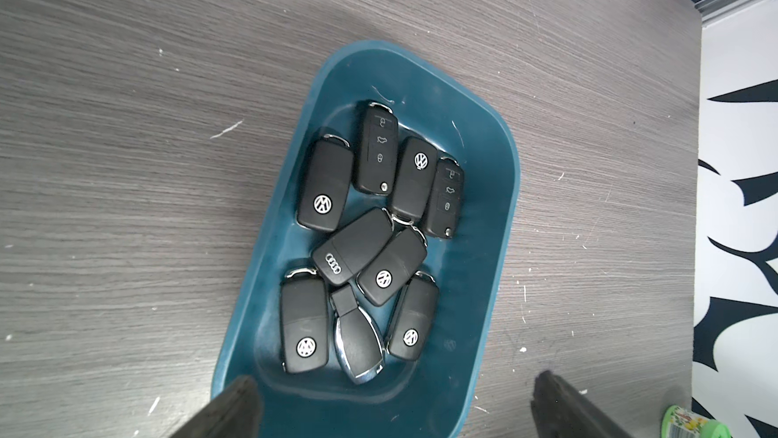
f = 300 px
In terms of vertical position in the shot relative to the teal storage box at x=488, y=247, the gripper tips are further down.
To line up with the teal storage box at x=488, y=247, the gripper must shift right.
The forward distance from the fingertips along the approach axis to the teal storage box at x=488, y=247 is 14.0 centimetres.
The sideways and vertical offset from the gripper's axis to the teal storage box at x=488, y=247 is 7.8 centimetres right and 3.1 centimetres down.
